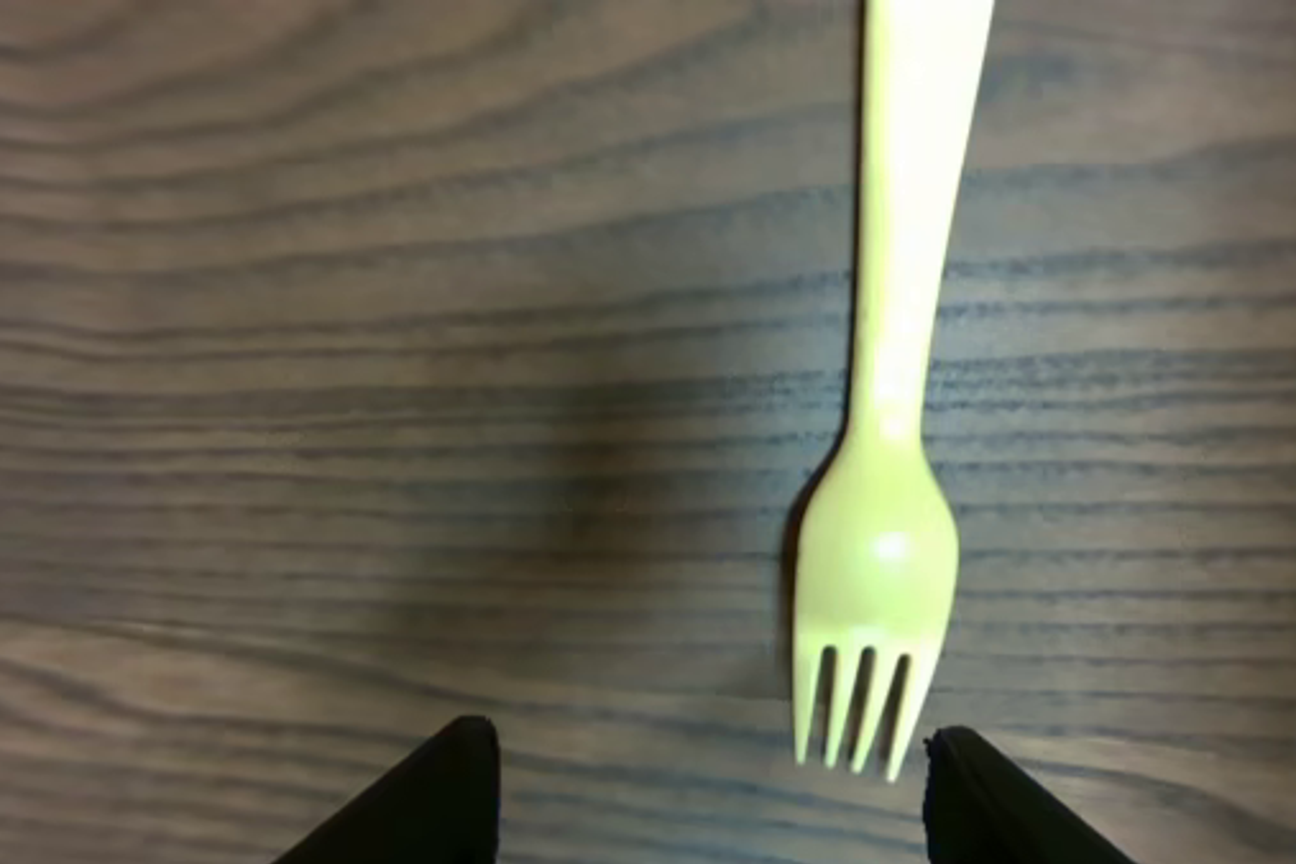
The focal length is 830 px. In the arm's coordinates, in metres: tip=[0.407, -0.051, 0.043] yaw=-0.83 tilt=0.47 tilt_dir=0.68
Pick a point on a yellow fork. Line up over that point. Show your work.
Yellow fork: at (878, 561)
Where the gripper would land: (703, 658)
Offset right in the image ~ 0.029 m
Offset up in the image ~ 0.018 m
Image right, in the arm's axes = (cos(yaw), sin(yaw)) = (cos(-0.83), sin(-0.83)) = (0.675, -0.738)
Image up, in the arm's axes = (-sin(yaw), cos(yaw)) = (0.738, 0.675)
Move = offset right * image right + offset up * image up = 0.029 * (0.675, -0.738) + 0.018 * (0.738, 0.675) = (0.033, -0.009) m
Goal = tip + move = (0.407, -0.051) + (0.033, -0.009) = (0.440, -0.060) m
Distance to move = sqrt(0.033**2 + (-0.009)**2) = 0.034 m
Lined up already (within 0.02 m)? 0.034 >= 0.02, so no
